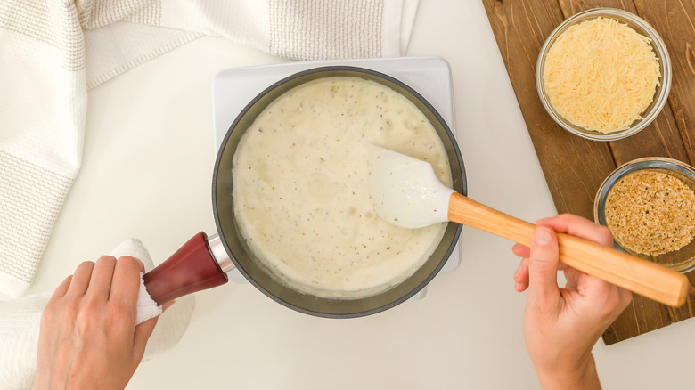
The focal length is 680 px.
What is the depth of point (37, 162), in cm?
64.6
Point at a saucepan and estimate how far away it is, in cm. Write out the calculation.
Pixel: (234, 250)
Edge pixels: (149, 288), (456, 143)
Size in pixels = sqrt((456 - 149)^2 + (288 - 143)^2) = 340 px
Real size ≈ 26.7 cm
Distance = focal length * real size / size in pixels = 680 * 26.7 / 340 = 53.4 cm
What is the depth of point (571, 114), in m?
0.633
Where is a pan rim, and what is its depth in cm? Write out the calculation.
Pixel: (233, 129)
Edge pixels: (335, 65), (337, 316)
Size in pixels = sqrt((337 - 335)^2 + (316 - 65)^2) = 251 px
Real size ≈ 19.0 cm
Distance = focal length * real size / size in pixels = 680 * 19.0 / 251 = 51.5 cm
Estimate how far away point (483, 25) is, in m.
0.664
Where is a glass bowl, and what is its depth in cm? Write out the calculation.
Pixel: (657, 49)
Edge pixels: (562, 127), (650, 26)
Size in pixels = sqrt((650 - 562)^2 + (127 - 26)^2) = 134 px
Real size ≈ 12.4 cm
Distance = focal length * real size / size in pixels = 680 * 12.4 / 134 = 62.9 cm
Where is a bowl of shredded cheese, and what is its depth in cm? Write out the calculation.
Pixel: (603, 74)
Edge pixels: (537, 88), (669, 61)
Size in pixels = sqrt((669 - 537)^2 + (88 - 61)^2) = 135 px
Real size ≈ 12.5 cm
Distance = focal length * real size / size in pixels = 680 * 12.5 / 135 = 63.0 cm
